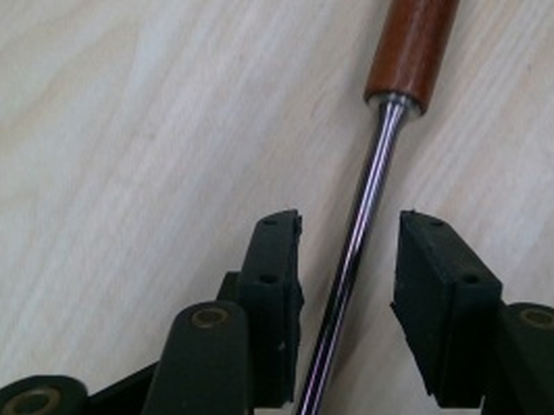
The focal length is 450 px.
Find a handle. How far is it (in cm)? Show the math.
Location: (409, 57)
Opposite edges: (381, 41), (441, 58)
Apparent span = sqrt((441 - 381)^2 + (58 - 41)^2) = 62 px
Real span: about 1.4 cm
Distance from the camera = focal length * real span / apparent span = 450 * 1.4 / 62 = 10.2 cm
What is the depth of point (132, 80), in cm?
13.1
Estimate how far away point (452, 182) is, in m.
0.13
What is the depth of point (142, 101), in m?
0.13
